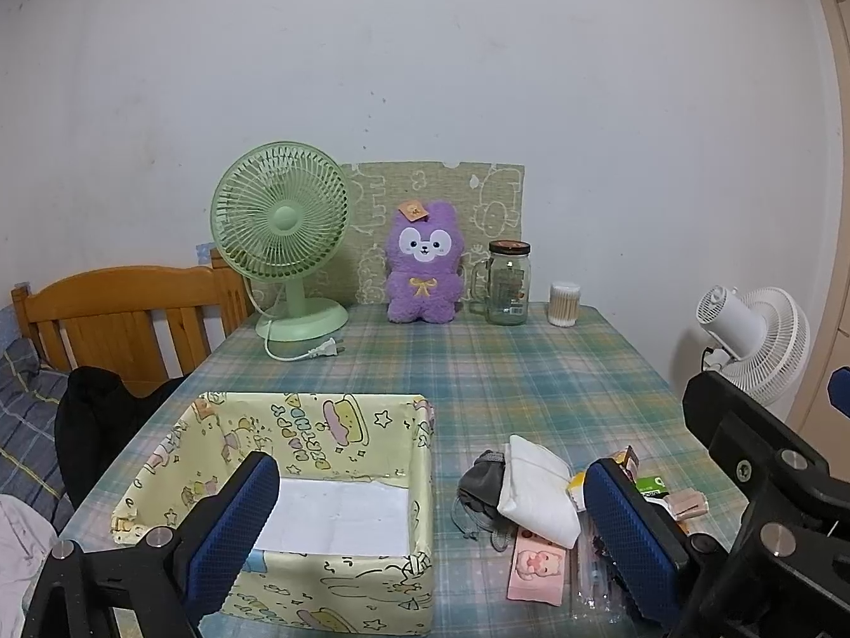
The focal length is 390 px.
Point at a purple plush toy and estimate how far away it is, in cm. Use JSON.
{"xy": [423, 250], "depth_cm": 65.9}
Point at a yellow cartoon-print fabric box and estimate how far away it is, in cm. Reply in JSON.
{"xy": [355, 457], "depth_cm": 31.1}
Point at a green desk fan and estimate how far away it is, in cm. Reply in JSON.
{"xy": [278, 210], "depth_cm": 49.7}
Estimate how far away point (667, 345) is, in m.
0.832
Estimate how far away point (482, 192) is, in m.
0.697
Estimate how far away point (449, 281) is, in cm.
67.4
